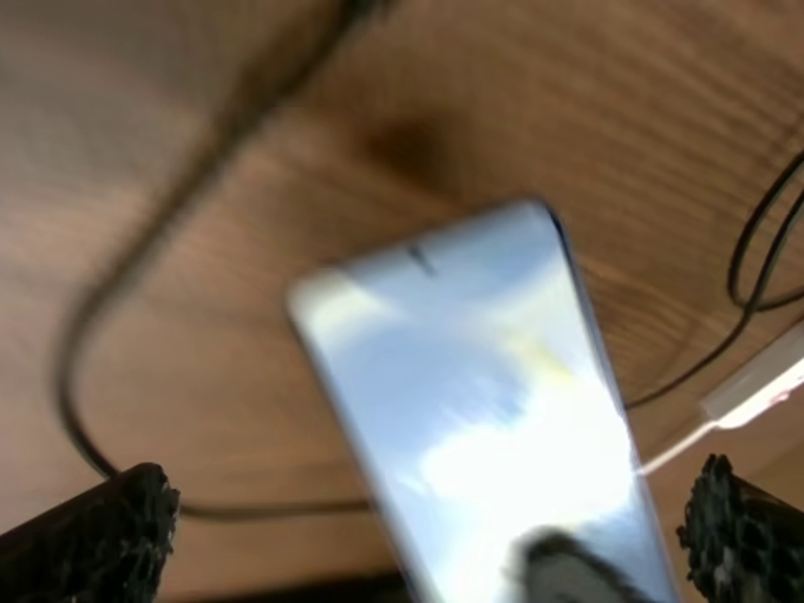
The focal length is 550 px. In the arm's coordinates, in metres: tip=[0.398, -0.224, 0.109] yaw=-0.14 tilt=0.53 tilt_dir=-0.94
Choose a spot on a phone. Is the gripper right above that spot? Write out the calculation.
Phone: pixel (448, 327)
Going straight down, the gripper lands at: (297, 154)
Offset right in the picture ≈ 0.023 m
Offset up in the picture ≈ -0.017 m
Picture right, in the arm's axes = (cos(yaw), sin(yaw)) = (cos(-0.14), sin(-0.14)) = (0.990, -0.140)
Picture up, in the arm's axes = (-sin(yaw), cos(yaw)) = (0.140, 0.990)
Move = offset right × picture right + offset up × picture up = 0.023 × (0.990, -0.140) + (-0.017) × (0.140, 0.990) = (0.020, -0.020) m
Goal = tip + move = (0.398, -0.224) + (0.020, -0.020) = (0.418, -0.244) m
Length of the move = √(0.020² + (-0.020)²) = 0.028 m
Lined up (within 0.02 m)? 0.028 ≥ 0.02, so no
